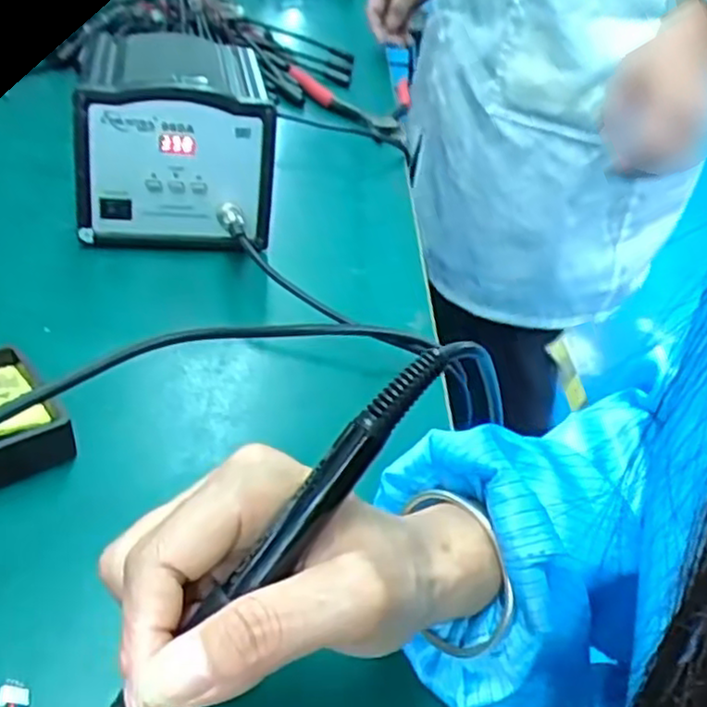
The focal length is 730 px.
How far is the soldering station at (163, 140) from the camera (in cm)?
53.8
